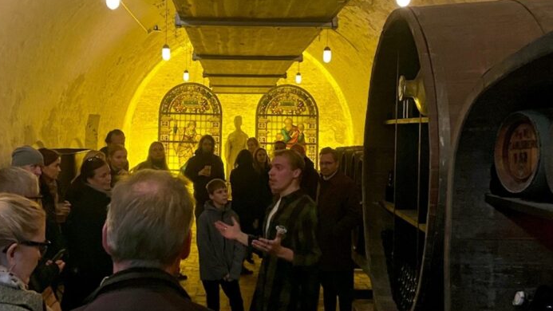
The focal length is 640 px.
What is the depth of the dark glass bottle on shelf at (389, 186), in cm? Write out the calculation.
Endpoints: (391, 169), (390, 202)
Real span ≈ 19.1 cm
Span in the image = √((391 - 390)² + (202 - 169)²) = 33 px
Depth = focal length · real span / span in the image = 640 · 19.1 / 33 = 370.4 cm
